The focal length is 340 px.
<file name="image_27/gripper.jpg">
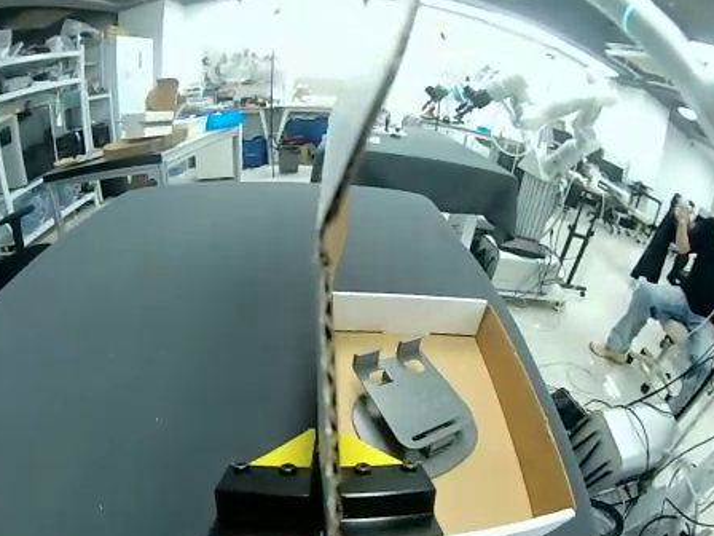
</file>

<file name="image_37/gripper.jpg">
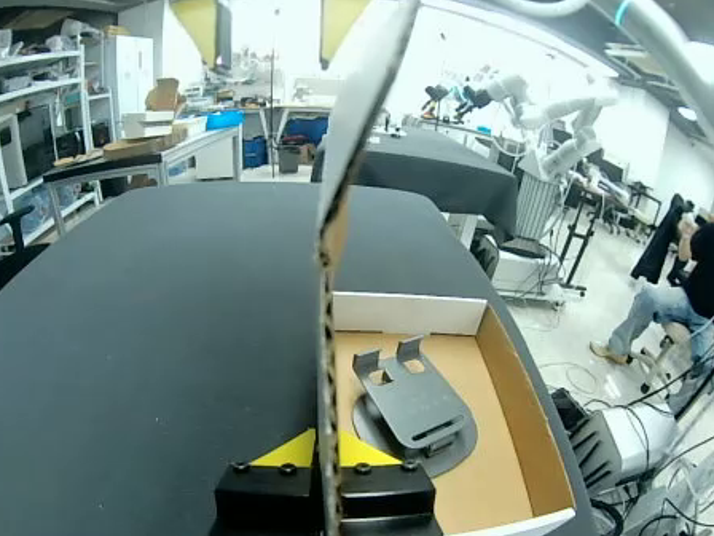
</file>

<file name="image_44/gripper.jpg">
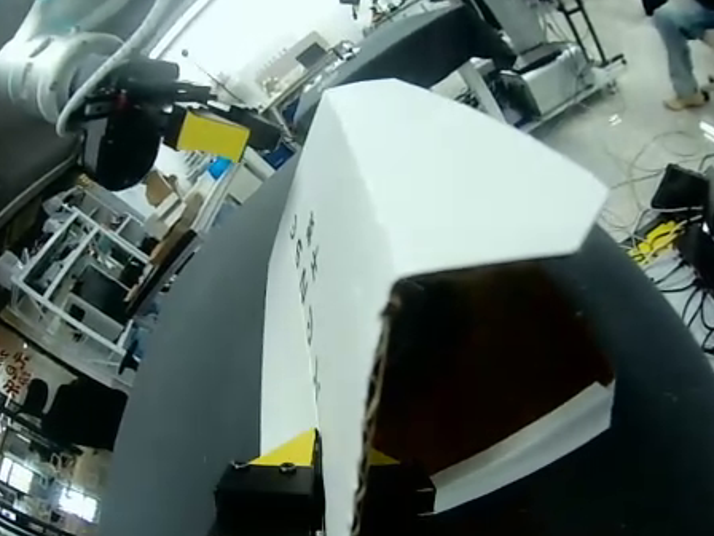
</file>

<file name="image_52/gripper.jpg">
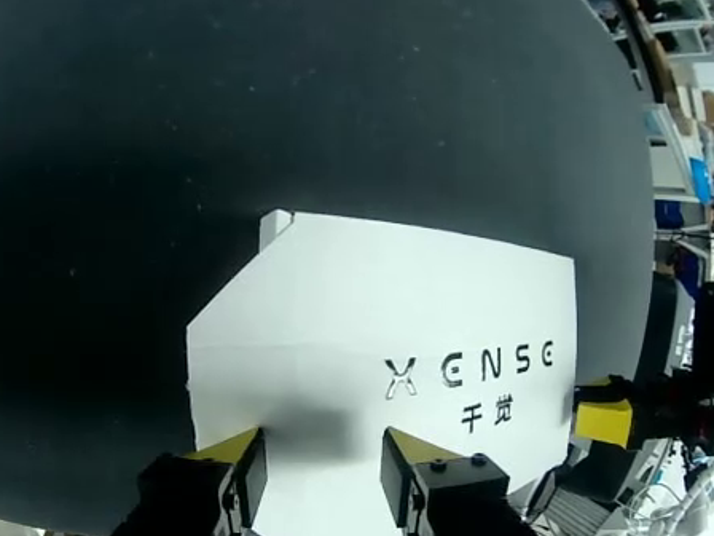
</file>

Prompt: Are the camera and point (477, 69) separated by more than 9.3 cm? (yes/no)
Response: yes

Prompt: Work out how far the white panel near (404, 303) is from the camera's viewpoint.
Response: 14.1 cm

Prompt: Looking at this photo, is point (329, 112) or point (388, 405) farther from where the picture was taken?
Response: point (329, 112)

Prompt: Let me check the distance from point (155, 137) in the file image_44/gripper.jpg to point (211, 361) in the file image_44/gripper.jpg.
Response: 24.6 cm

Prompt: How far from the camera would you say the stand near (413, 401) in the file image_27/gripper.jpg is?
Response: 22.0 cm

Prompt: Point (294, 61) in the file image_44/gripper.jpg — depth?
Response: 381.8 cm

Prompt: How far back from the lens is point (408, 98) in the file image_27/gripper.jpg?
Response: 406.1 cm

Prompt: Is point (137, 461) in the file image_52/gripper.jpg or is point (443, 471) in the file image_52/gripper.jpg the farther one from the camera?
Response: point (137, 461) in the file image_52/gripper.jpg

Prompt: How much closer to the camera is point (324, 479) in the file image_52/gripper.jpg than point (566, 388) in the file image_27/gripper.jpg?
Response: 112.7 cm

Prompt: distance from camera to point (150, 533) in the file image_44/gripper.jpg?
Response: 21.4 cm

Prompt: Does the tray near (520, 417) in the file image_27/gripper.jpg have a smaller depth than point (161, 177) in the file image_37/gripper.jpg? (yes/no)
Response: yes

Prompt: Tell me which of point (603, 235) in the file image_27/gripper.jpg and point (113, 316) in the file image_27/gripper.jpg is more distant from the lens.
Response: point (603, 235) in the file image_27/gripper.jpg

